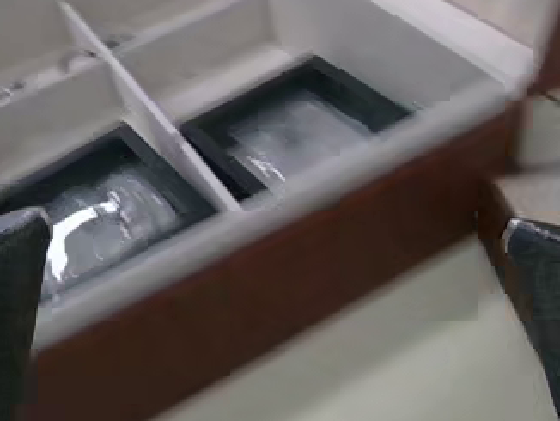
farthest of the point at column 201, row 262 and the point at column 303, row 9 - the point at column 303, row 9
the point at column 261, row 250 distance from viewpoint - 17.7 centimeters
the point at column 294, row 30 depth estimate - 30.1 centimeters
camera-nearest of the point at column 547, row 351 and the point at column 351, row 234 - the point at column 547, row 351
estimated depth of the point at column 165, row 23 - 34.7 centimeters
